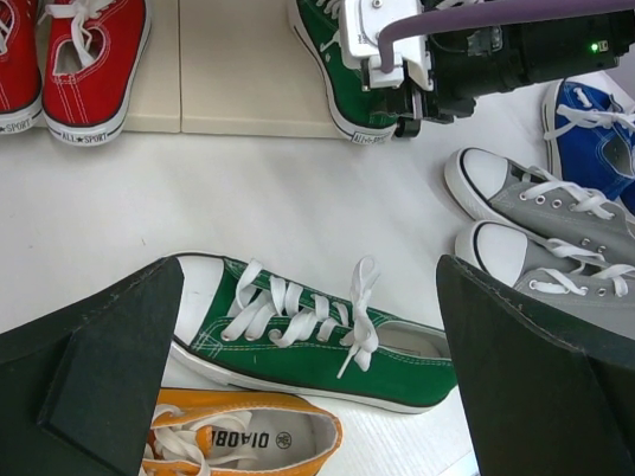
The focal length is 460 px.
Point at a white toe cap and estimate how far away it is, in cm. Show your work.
Pixel: (483, 167)
Edge pixels: (462, 166), (504, 182)
Span in pixels = √((504 − 462)² + (182 − 166)²) = 45 px
Actual span ≈ 4.6 cm
Distance = focal length × actual span / span in pixels = 460 × 4.6 / 45 = 47.0 cm
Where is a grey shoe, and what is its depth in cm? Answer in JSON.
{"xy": [502, 191], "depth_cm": 47.1}
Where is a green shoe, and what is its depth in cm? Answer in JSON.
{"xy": [360, 119], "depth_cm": 46.3}
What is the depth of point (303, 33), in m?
0.528
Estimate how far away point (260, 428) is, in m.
0.303
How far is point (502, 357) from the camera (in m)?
0.098
